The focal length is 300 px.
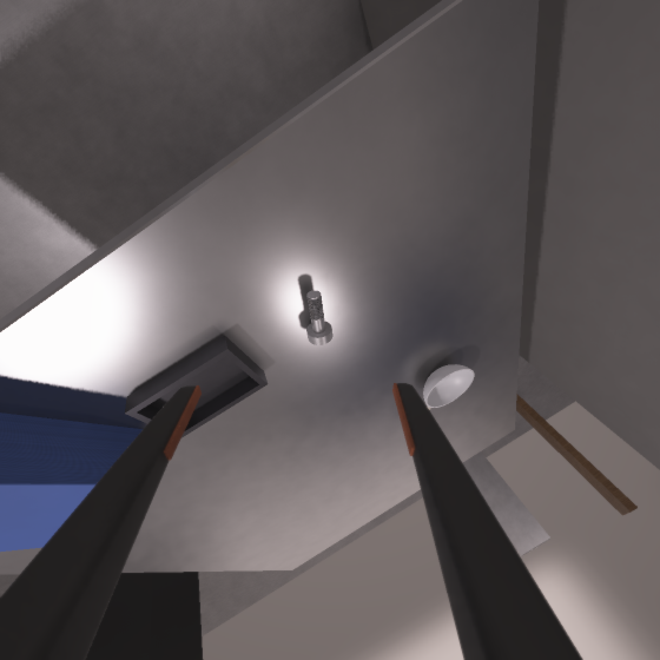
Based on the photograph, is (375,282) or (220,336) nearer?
(220,336)

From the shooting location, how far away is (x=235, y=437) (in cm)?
44.9

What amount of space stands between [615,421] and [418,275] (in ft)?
2.98

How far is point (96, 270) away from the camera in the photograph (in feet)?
0.80

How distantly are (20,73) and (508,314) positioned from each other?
3.579ft

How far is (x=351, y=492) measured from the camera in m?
0.78

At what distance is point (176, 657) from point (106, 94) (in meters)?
2.44

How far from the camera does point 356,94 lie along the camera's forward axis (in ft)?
0.77

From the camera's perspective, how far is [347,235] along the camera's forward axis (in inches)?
12.14

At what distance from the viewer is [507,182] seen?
34.4 cm

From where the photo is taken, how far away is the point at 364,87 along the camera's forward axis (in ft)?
0.77

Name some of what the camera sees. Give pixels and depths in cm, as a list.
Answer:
- bolt (318,327): 34.2 cm
- bowl (447,385): 58.4 cm
- tray (212,383): 36.1 cm
- box (50,473): 27.7 cm

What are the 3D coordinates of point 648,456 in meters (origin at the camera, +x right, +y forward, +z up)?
(0.873, 0.819, -0.347)

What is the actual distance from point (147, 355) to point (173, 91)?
30.01 inches

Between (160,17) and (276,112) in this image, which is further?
(276,112)

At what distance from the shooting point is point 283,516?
711 mm

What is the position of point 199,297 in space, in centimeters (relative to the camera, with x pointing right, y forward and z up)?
(-12.6, 29.0, 3.1)

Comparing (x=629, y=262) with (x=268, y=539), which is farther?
(x=268, y=539)
